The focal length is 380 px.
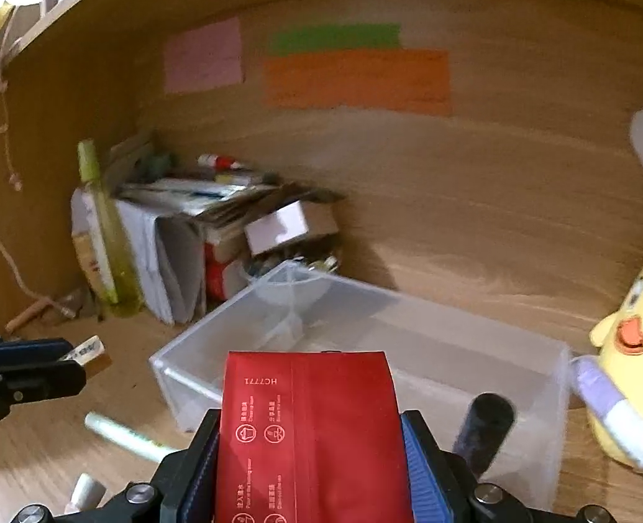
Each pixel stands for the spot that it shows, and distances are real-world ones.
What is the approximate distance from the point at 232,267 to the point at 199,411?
204mm

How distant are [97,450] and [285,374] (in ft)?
0.807

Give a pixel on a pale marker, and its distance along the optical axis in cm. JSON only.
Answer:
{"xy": [125, 435], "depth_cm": 25.5}

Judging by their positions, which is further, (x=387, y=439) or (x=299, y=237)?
(x=299, y=237)

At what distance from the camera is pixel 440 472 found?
0.079 meters

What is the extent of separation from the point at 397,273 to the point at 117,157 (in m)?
0.390

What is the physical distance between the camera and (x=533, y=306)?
0.349 metres

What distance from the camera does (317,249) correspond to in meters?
0.421

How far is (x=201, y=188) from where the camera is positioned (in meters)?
0.389

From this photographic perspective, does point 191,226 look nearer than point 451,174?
No

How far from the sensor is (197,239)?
397 mm

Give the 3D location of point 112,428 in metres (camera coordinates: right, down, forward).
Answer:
(-0.174, 0.132, 0.261)

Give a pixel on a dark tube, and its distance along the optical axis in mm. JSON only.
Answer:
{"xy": [483, 429], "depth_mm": 165}

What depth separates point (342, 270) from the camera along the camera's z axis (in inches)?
18.02

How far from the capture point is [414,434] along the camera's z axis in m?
0.097

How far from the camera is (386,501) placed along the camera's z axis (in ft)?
0.284

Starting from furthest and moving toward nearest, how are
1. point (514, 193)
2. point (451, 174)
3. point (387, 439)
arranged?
point (451, 174), point (514, 193), point (387, 439)

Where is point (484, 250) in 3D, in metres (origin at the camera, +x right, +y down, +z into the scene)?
(0.162, -0.015, 0.360)

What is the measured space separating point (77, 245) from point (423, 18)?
463 mm

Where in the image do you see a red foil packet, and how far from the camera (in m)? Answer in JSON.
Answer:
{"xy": [318, 510], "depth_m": 0.084}
